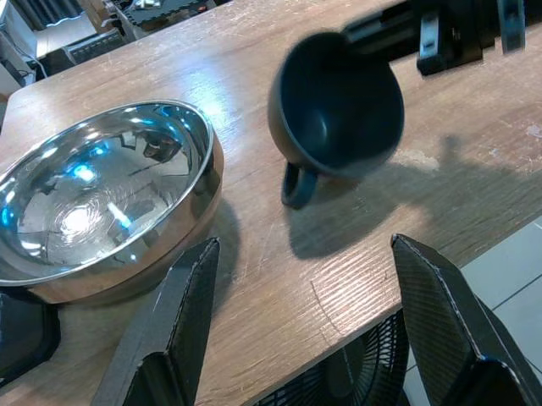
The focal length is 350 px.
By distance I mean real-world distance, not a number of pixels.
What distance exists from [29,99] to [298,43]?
21.40 inches

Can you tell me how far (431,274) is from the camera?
84 mm

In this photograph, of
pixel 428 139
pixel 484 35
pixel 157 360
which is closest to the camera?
pixel 157 360

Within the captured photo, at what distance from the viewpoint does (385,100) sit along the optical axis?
25.3 cm

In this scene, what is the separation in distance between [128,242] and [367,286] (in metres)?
0.14

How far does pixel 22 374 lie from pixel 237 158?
0.22m

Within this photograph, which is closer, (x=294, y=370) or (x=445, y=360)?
(x=445, y=360)

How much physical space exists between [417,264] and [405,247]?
0.01m

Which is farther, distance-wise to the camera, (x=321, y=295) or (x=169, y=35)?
(x=169, y=35)

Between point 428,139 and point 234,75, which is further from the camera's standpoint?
point 234,75

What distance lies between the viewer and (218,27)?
59.6 centimetres

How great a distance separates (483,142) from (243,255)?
0.21m

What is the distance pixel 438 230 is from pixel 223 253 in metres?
0.15

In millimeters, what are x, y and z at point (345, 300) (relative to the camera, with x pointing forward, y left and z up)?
(214, -45, -62)

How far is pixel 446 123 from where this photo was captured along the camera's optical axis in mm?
302

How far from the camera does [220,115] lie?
39.3 centimetres

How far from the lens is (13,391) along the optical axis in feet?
0.71

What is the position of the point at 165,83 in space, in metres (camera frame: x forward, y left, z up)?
(0.489, 0.150, 0.166)

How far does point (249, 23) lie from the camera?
57.9cm

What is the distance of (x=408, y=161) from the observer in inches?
11.03

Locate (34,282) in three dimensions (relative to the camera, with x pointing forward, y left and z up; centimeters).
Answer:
(18.5, 12.7, -4.4)

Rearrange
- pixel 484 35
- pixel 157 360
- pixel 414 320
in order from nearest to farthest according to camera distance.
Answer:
pixel 157 360 < pixel 414 320 < pixel 484 35

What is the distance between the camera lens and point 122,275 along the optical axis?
0.19 m
